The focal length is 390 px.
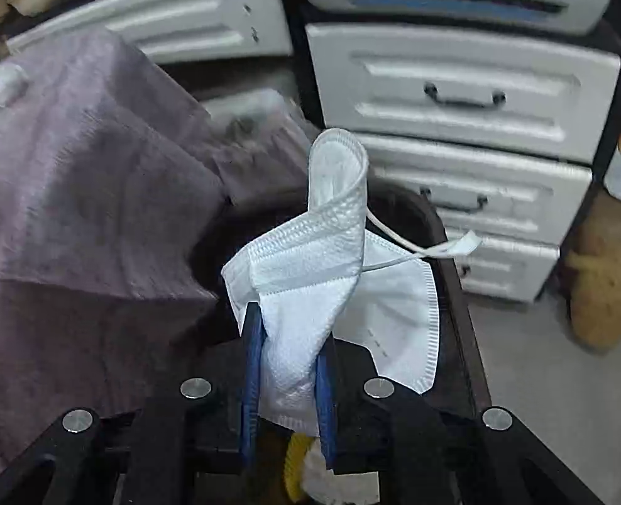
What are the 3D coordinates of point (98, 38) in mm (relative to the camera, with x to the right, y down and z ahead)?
(-213, -214, 304)

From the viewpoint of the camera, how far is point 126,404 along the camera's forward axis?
209 mm

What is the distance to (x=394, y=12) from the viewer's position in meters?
0.406

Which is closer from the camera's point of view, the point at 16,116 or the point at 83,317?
the point at 83,317

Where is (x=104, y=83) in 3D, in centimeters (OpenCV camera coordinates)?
(-13.4, -10.9, 21.0)

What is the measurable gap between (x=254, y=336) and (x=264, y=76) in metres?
0.579

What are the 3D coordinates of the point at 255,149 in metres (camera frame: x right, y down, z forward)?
(-0.091, -0.170, 0.624)

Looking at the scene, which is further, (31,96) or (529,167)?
(529,167)

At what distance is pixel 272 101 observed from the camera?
0.574m

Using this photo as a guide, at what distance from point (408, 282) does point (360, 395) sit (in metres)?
0.067

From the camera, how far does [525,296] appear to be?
718mm

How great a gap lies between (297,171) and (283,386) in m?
0.555

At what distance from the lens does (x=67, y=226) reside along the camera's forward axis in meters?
0.156

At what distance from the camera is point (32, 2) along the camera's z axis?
1.738 ft

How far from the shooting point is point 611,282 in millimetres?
575

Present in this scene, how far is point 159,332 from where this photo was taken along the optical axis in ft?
0.758

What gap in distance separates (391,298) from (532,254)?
607 mm

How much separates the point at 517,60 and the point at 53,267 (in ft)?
1.671

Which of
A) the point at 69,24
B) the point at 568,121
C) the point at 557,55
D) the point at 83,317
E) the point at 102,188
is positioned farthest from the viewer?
the point at 69,24

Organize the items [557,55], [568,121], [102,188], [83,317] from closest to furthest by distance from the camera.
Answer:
[83,317], [102,188], [557,55], [568,121]

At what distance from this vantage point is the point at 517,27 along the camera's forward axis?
14.16 inches

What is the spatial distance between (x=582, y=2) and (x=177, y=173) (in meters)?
0.447

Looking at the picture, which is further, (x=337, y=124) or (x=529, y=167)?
(x=337, y=124)
